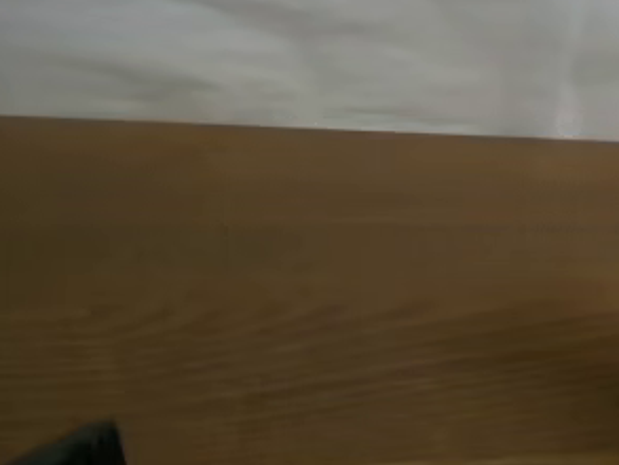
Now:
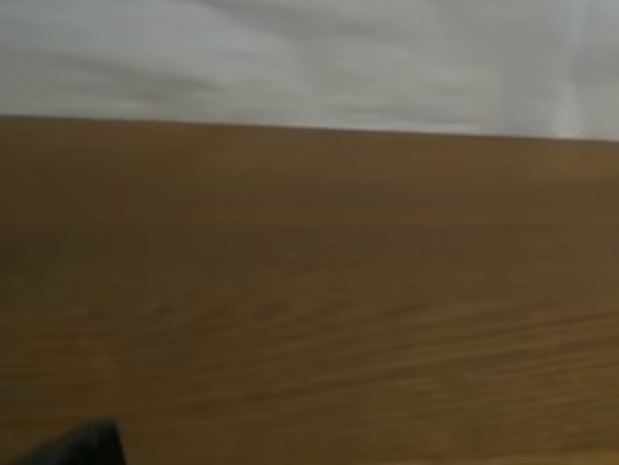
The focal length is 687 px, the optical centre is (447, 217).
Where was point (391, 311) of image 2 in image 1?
[391, 312]
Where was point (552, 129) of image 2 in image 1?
[551, 131]
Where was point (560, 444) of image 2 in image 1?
[560, 445]
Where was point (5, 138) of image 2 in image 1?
[4, 138]
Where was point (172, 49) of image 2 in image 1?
[171, 50]
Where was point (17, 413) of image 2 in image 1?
[17, 413]
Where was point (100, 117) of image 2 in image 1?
[99, 117]
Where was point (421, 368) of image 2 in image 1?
[421, 369]
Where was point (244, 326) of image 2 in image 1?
[243, 327]
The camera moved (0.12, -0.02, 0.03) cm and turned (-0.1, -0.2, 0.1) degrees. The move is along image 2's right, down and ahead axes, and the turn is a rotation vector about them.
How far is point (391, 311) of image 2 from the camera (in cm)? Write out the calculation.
In image 1: (391, 312)
Lens distortion: small
Corrected for the turn = (391, 312) rotated by (0.1, 0.2, -0.1) degrees = (394, 311)
Shift in x = 394 − 391 = 3 px, too small to triangulate
Estimated depth ≈ 41.4 cm
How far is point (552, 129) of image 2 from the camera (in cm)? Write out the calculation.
In image 1: (551, 131)
Lens distortion: small
Corrected for the turn = (551, 131) rotated by (0.1, 0.2, -0.1) degrees = (553, 130)
Shift in x = 553 − 552 = 1 px, too small to triangulate
Estimated depth ≈ 68.1 cm
